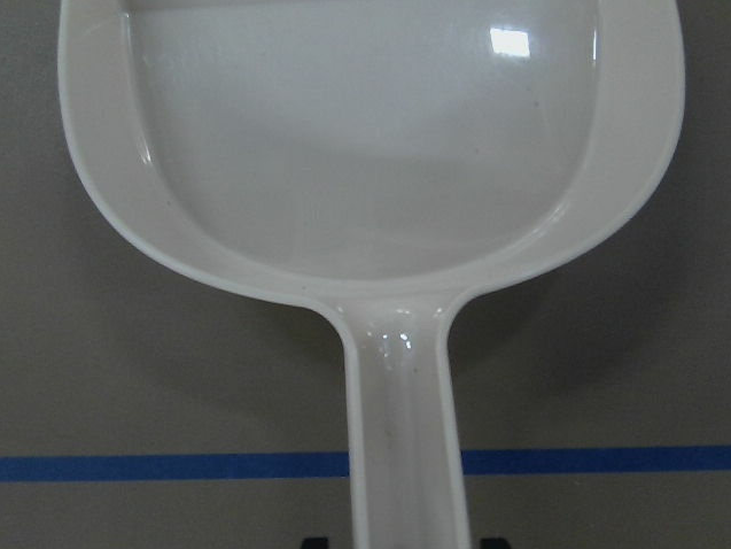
> Which lies at the greater depth: the surface at (318, 211) or the surface at (364, 424)?
surface at (318, 211)
> Camera distance of the surface at (38, 116) in m? Round it. Just the number.
0.23
> What's the depth of the surface at (265, 85) in this frame in m? Round it. Just the number.
0.23
> Say which is more distant from the camera: the surface at (378, 527) or the surface at (581, 214).
surface at (581, 214)
